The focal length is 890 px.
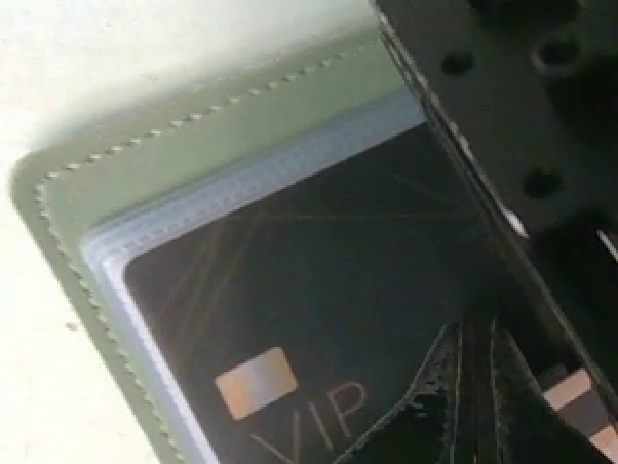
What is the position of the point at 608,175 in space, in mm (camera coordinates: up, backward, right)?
(5, -70, 25)

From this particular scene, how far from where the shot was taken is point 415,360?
144 millimetres

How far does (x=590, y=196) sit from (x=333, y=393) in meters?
0.082

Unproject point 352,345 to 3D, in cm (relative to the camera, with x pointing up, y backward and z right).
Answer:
(-1.8, -14.4, 0.7)

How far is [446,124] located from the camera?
88 mm

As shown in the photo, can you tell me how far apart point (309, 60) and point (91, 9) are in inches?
1.23

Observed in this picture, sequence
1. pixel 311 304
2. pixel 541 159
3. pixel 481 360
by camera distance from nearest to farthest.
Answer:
pixel 541 159
pixel 481 360
pixel 311 304

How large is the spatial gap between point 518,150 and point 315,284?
0.069m

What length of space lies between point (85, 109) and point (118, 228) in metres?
0.017

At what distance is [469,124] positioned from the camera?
0.265 ft

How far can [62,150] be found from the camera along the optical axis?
0.442 feet

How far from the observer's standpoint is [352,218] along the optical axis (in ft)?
0.461

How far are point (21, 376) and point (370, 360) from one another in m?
0.053

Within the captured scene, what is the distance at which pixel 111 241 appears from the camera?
13.4 centimetres

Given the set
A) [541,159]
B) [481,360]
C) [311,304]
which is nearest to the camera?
[541,159]

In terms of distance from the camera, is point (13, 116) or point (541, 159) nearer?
point (541, 159)

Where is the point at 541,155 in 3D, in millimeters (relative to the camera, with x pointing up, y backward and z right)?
(7, -75, 20)

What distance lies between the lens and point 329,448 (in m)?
0.145

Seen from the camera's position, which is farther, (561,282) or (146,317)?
(146,317)

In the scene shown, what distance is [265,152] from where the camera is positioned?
0.137 m

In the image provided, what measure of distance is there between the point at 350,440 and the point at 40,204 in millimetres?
59

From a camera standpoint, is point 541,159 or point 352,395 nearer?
point 541,159

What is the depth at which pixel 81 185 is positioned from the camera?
13.5cm
